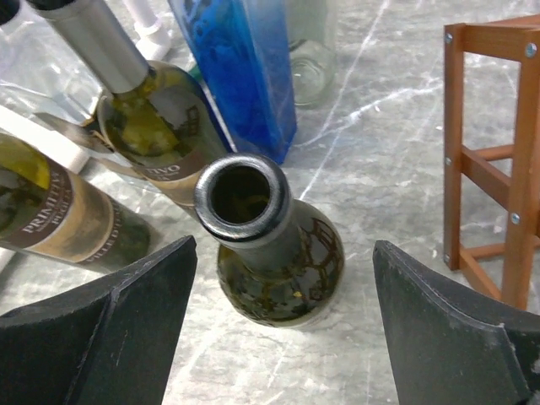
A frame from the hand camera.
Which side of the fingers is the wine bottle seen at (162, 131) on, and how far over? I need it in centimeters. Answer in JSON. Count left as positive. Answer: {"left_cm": 8.1}
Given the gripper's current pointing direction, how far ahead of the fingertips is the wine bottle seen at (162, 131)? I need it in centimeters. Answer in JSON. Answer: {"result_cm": 10.3}
